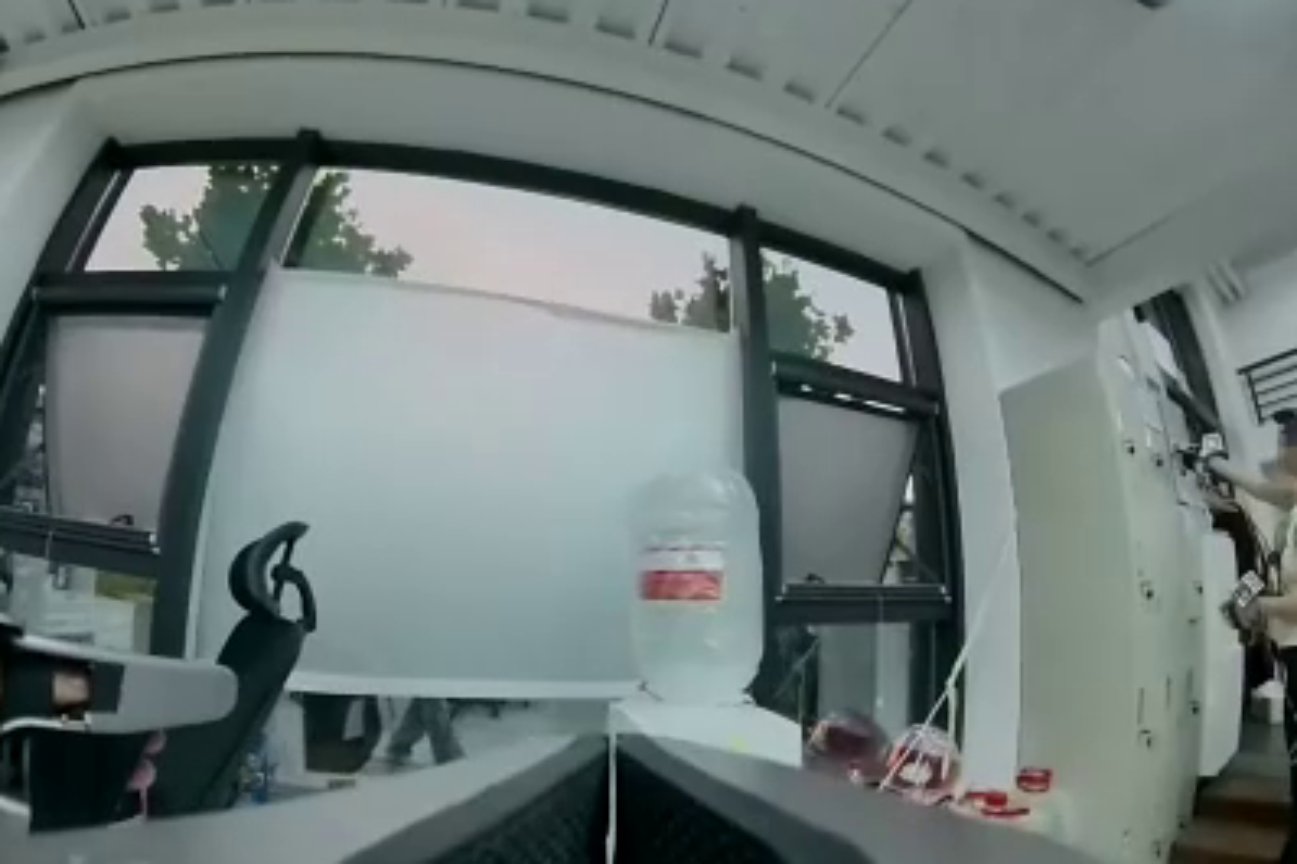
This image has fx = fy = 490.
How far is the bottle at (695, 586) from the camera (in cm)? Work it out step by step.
True size ~ 23.3 cm
Endpoints: (637, 586), (760, 586)
Size in the image = 760 - 637 = 123 px
Depth = focal length * true size / size in the image = 490 * 23.3 / 123 = 92.8 cm
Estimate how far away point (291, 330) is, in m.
1.319
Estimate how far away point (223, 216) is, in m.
1.315
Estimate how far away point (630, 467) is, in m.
1.499
